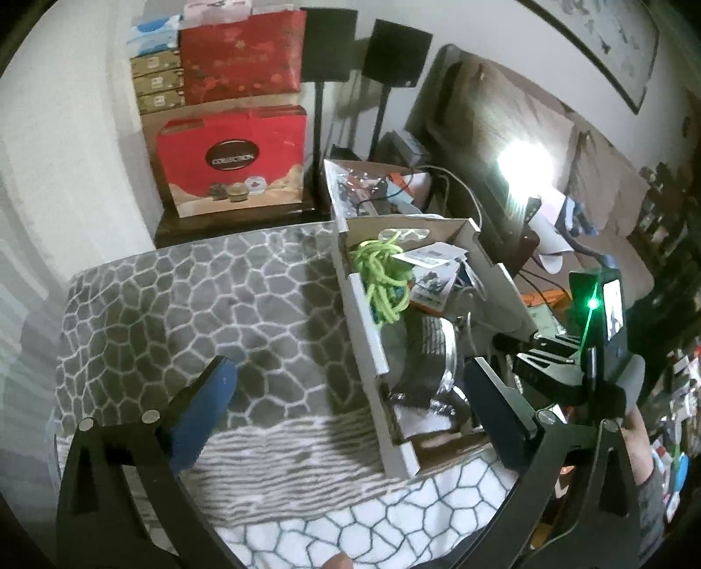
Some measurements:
Check the photo: how much farther is the point at <335, 190> than the point at <211, 423>?
1: 22.4 inches
2: 103.2 inches
3: 221.1 inches
4: 48.1 inches
1
Is the point at <154, 275> nearer the camera than the point at <207, 144>, or is it the reverse?
1: the point at <207, 144>
2: the point at <154, 275>
2
Quick one: the point at <511, 212> or the point at <478, 131>, which is farther out from the camera?
1: the point at <511, 212>
2: the point at <478, 131>
2
The point at <478, 131> to the point at <207, 144>, how far?
1: 62.8 inches
2: 121.4 inches
3: 32.5 inches
3
